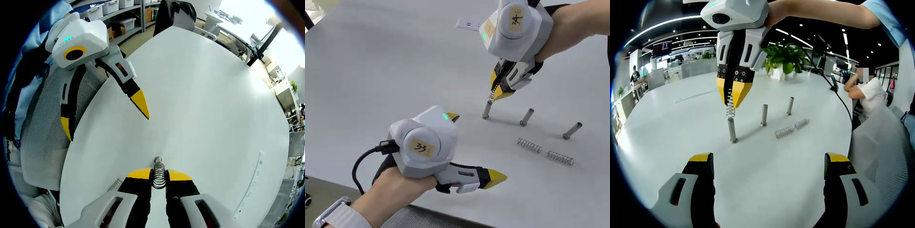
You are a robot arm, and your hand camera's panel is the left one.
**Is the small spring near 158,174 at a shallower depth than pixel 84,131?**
Yes

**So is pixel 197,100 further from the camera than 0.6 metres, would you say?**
No

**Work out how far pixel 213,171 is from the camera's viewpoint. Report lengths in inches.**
7.9 inches

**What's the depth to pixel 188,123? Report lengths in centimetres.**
22.7 centimetres

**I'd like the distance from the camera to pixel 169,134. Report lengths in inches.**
8.6 inches

